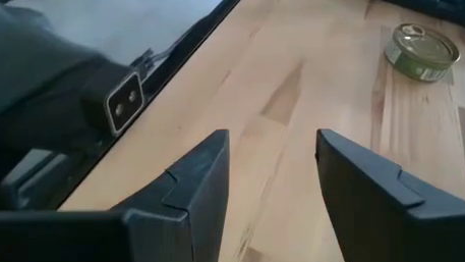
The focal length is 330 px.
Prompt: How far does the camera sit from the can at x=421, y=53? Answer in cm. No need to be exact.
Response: I'd say 41 cm.

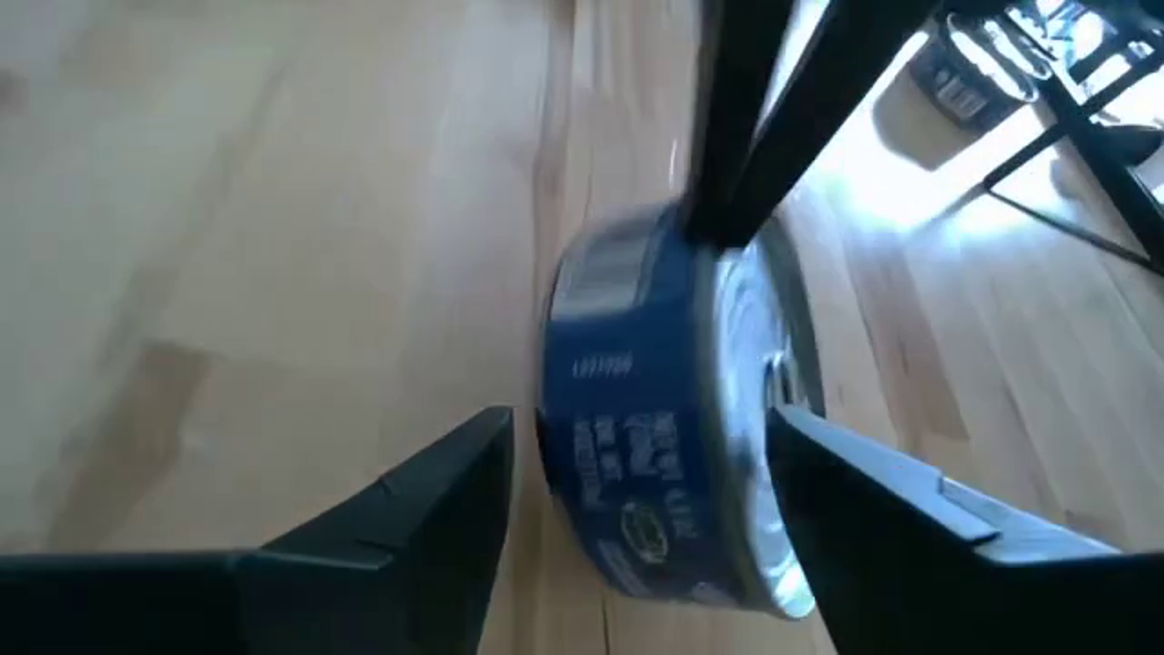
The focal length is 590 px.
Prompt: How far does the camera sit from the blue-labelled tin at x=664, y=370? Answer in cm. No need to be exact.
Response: I'd say 9 cm.

